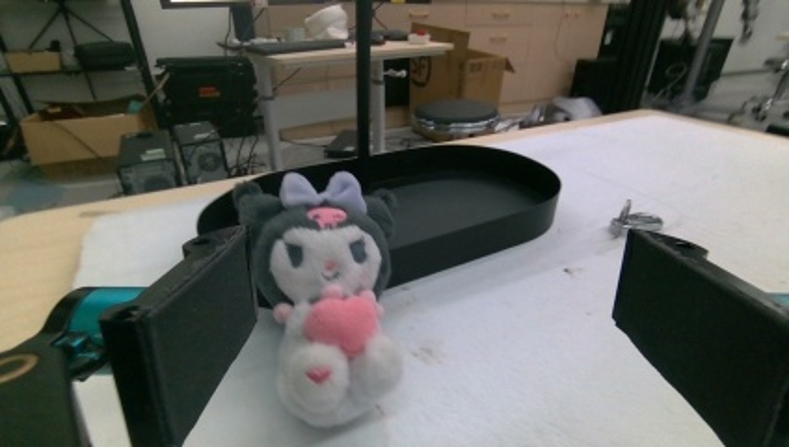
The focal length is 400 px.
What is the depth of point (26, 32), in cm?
223.1
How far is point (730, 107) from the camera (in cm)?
342.2
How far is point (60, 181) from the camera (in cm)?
194.9
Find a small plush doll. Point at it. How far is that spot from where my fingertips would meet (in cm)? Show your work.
Where the fingertips would meet: pixel (431, 246), depth: about 11.2 cm
Small plush doll: pixel (320, 231), depth: about 18.4 cm
Ahead = object depth - fingertip depth = 18.4 - 11.2 = 7.2 cm
Right of the fingertips: about -4.3 cm
Down from the fingertips: about -0.2 cm
Straight-line distance = sqrt(ahead^2 + right^2 + down^2) = sqrt(7.2^2 + (-4.3)^2 + (-0.2)^2) = 8.4 cm
